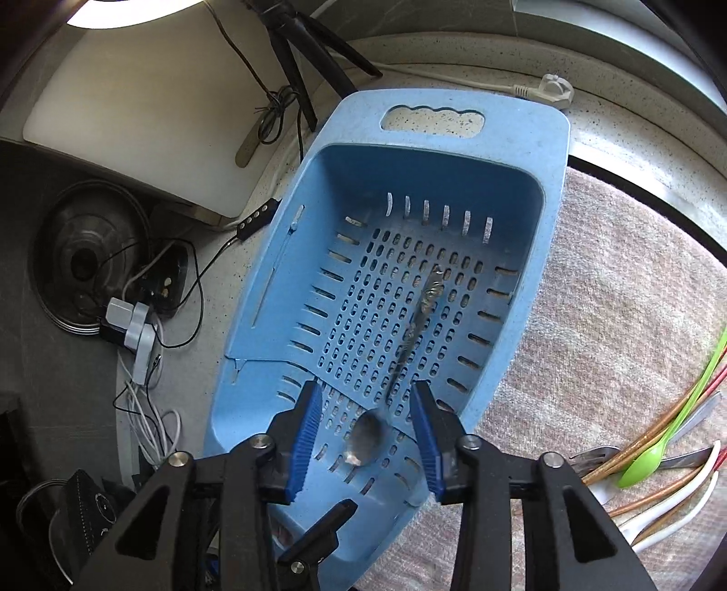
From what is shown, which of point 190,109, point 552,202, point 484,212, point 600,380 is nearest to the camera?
point 552,202

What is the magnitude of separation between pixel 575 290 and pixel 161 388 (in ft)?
1.94

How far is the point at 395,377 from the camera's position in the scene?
213 millimetres

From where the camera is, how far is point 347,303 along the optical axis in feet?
0.79

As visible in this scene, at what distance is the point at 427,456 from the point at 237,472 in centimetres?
5.8

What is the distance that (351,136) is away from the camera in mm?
173

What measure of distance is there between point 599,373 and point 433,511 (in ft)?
0.49

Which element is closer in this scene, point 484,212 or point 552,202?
point 552,202

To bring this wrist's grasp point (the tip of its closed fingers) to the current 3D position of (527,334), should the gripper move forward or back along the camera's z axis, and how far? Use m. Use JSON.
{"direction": "forward", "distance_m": 0.026}

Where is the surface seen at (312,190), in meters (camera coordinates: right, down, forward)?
(-0.041, -0.098, 0.202)

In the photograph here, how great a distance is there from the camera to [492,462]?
0.219ft

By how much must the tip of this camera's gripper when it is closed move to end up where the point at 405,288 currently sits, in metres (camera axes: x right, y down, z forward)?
(0.031, -0.058, 0.088)

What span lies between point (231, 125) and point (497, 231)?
32.8 centimetres

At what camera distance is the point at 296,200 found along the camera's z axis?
0.20 meters

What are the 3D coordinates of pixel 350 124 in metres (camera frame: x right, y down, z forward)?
(-0.011, -0.144, 0.176)

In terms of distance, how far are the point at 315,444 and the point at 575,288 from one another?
0.808ft

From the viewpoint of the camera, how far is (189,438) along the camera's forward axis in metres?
0.35

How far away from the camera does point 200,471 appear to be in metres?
0.07

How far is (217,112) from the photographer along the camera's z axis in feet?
0.79

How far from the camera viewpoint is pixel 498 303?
0.590 feet

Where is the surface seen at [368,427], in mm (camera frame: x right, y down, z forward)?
(2, 90, 217)

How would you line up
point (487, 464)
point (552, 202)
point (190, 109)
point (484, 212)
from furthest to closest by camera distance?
point (190, 109), point (484, 212), point (552, 202), point (487, 464)

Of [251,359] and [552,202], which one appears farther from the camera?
[251,359]

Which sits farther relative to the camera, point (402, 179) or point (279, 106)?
point (279, 106)

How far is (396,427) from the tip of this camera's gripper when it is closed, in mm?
93

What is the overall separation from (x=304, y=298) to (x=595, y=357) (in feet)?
0.76

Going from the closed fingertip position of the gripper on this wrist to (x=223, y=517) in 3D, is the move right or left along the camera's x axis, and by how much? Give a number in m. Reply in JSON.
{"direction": "left", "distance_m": 0.034}
